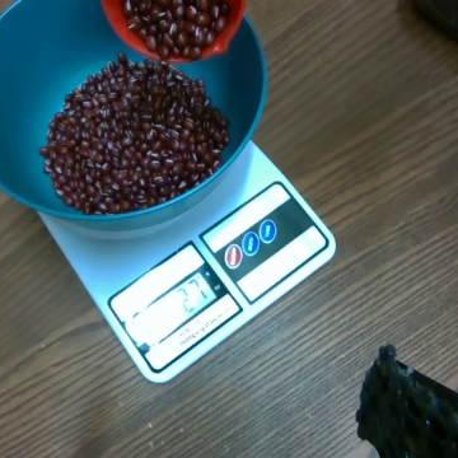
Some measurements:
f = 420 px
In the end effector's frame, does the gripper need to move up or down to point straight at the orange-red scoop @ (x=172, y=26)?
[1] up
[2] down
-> 1
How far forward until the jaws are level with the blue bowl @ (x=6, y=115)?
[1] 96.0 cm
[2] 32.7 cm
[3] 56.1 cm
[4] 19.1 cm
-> 4
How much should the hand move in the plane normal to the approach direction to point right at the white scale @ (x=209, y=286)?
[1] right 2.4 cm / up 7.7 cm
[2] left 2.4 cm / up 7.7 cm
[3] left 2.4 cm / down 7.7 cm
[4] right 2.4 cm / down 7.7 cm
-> 4
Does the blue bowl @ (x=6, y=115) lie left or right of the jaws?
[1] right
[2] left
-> 2
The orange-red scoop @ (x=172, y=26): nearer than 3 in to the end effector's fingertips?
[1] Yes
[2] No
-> 2
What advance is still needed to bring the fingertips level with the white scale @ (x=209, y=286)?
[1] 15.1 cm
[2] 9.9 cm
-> 1
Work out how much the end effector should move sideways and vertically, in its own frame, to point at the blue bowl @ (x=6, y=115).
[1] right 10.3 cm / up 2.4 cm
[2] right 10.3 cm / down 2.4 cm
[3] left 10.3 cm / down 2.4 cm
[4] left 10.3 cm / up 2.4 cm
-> 4
